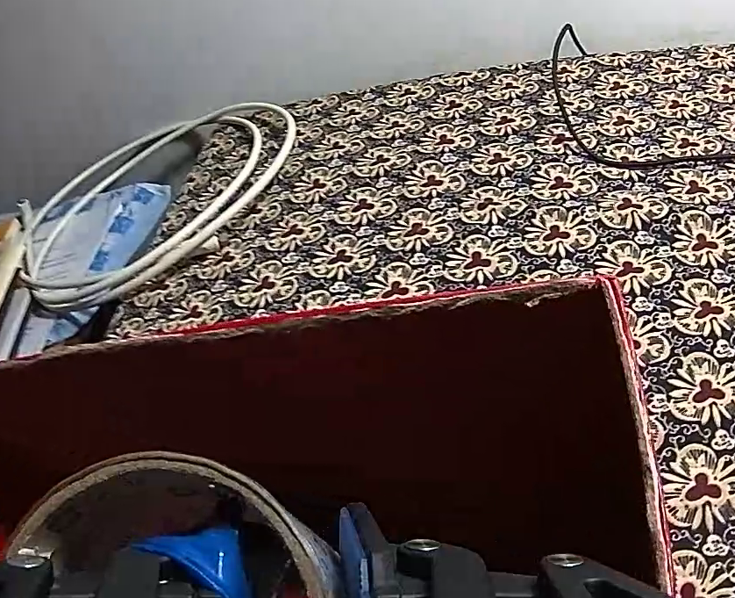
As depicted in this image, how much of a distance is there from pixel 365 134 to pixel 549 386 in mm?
345

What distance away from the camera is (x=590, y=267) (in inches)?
13.42

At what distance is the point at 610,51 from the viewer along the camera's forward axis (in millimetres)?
492

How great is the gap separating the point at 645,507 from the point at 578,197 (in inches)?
11.02

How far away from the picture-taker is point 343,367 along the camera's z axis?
0.660ft

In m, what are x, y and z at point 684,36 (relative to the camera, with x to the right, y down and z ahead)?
(0.267, -0.221, 0.469)

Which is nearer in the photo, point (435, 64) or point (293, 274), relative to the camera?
point (293, 274)

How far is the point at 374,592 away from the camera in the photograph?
91 mm

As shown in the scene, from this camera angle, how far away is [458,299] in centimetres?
17.8

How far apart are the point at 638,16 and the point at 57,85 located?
544 mm

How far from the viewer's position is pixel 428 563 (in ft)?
0.315

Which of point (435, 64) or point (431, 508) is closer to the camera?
point (431, 508)

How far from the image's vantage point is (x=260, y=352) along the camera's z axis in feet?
0.657

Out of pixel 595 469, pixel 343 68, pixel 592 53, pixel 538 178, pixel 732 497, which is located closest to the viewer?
pixel 595 469

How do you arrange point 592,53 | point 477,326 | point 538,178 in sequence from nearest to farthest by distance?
point 477,326 < point 538,178 < point 592,53

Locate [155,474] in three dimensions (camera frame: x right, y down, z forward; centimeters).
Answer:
(-4.3, 3.6, 12.6)

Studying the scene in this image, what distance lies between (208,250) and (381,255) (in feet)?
0.414

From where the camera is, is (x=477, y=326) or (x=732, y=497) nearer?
(x=477, y=326)

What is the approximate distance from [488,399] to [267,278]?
0.772 feet

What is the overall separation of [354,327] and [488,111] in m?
0.334

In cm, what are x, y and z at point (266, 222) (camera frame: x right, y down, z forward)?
(-7.0, -5.4, 45.3)

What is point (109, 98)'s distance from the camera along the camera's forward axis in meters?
0.595

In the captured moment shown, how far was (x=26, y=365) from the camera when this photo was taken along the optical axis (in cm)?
21.6
